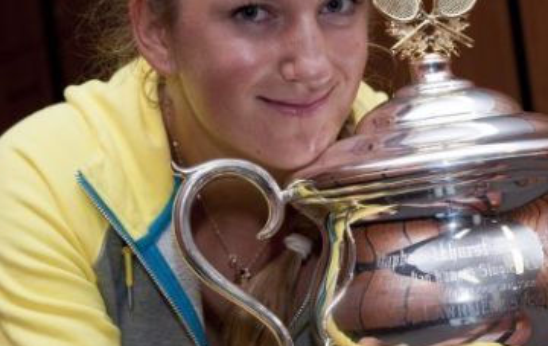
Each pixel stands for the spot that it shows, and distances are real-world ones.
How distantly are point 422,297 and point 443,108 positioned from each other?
0.11 m

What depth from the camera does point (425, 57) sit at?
2.78 ft

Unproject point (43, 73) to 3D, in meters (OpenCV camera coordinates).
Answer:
(-0.74, -0.32, 4.48)

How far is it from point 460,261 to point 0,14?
4085 millimetres

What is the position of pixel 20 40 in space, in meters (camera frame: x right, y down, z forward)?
(-0.83, -0.44, 4.58)

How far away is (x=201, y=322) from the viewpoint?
1.10m

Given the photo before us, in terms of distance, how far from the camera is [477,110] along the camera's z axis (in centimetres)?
79

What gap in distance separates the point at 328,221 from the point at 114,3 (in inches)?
19.7

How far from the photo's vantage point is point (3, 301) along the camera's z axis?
1.02 m

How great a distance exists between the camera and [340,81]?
94 centimetres

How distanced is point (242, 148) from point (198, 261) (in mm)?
202

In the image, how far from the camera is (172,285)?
1.09 m

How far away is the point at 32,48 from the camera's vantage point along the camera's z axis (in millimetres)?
4526

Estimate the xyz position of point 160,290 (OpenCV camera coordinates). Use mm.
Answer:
(-89, 92, 1094)

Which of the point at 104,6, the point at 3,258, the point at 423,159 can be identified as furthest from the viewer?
the point at 104,6

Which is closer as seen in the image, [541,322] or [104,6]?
[541,322]

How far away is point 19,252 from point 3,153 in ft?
0.32

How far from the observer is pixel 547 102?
2.76 meters

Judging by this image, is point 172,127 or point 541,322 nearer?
point 541,322

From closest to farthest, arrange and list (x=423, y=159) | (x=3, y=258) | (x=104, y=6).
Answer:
1. (x=423, y=159)
2. (x=3, y=258)
3. (x=104, y=6)

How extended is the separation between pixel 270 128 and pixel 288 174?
161 mm

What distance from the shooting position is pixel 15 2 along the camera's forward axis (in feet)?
15.1
